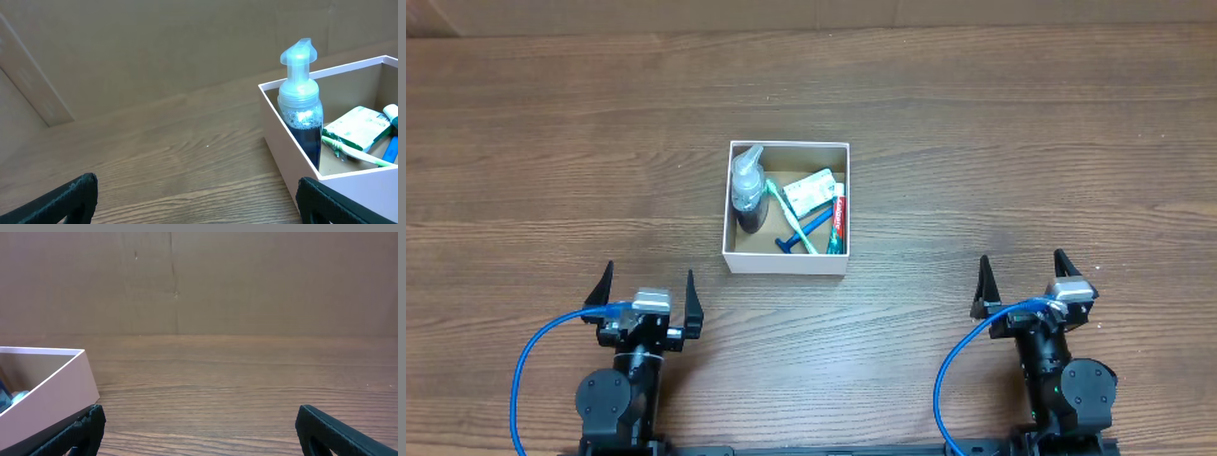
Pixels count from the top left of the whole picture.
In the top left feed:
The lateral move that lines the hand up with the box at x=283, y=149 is 10.0 cm to the right.
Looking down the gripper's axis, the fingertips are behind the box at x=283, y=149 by 12.6 cm.
